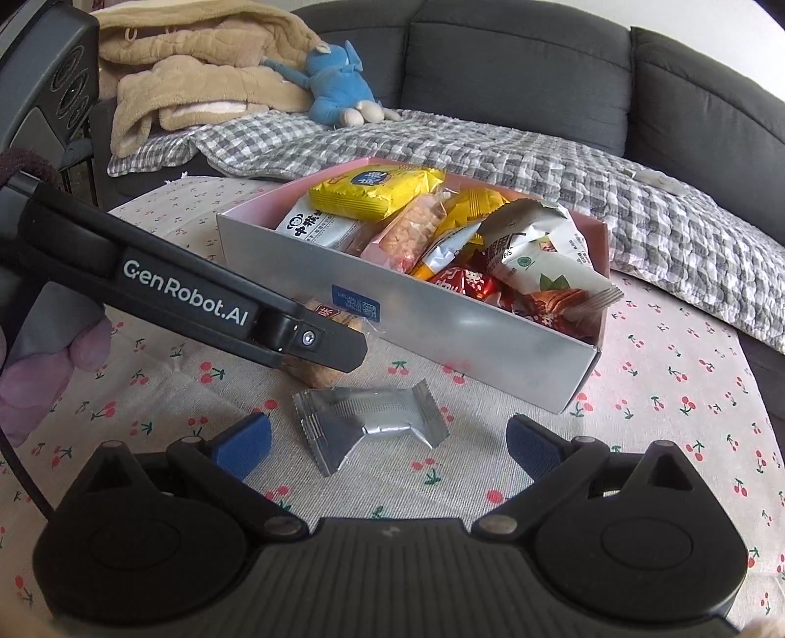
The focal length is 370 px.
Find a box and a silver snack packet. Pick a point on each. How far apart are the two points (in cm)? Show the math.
Box: pixel (521, 357), depth ≈ 16.4 cm
Silver snack packet: pixel (336, 417), depth ≈ 14.1 cm
Gap in the image plane ≈ 8.6 cm
Depth gap = 16.4 - 14.1 = 2.3 cm
Total distance = √(gap in the image plane² + depth gap²) = √(8.6² + 2.3²) = 8.9 cm
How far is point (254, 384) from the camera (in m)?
0.17
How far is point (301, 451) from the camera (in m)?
0.14
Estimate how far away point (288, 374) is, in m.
0.18
